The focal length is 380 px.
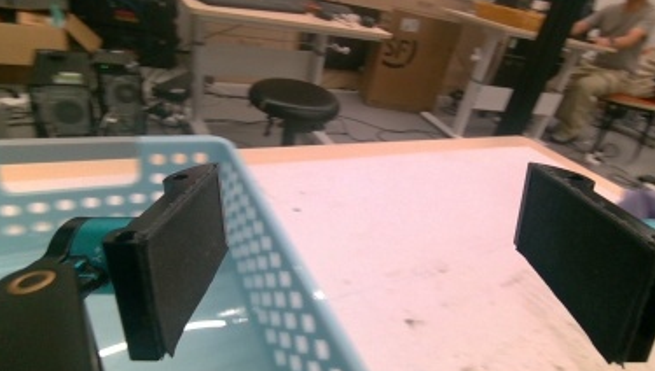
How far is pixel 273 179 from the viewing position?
424 millimetres

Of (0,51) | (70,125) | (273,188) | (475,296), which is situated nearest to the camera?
(475,296)

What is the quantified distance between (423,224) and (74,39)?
225.6 centimetres

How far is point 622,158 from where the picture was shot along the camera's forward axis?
279.1 centimetres

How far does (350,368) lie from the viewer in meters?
0.16

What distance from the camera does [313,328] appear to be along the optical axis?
0.624 ft

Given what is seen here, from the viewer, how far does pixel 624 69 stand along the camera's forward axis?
263.2 cm

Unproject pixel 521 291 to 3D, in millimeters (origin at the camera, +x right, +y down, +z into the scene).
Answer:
(176, 96, 339)

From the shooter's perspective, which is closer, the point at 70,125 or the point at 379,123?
the point at 70,125

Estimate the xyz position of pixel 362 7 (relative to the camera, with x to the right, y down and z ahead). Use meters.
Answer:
(0.243, -1.227, 2.593)

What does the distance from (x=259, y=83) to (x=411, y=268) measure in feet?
3.60

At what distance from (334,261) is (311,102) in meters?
0.99

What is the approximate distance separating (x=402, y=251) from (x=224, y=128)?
68.11 inches

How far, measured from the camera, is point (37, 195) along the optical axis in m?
0.26

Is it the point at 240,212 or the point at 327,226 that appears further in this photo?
the point at 327,226

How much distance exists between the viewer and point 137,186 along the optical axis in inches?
11.21

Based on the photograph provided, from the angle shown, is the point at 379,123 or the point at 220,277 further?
the point at 379,123

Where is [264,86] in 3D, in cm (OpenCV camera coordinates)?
(-21.3, -33.6, 129.0)

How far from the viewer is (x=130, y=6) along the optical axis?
230.4 cm

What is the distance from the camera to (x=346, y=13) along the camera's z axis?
166.5 cm

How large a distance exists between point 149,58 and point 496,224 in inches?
103.55

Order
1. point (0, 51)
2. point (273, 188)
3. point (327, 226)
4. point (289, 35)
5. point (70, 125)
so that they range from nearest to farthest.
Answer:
point (327, 226)
point (273, 188)
point (70, 125)
point (0, 51)
point (289, 35)

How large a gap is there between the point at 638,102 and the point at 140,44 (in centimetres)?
351.1
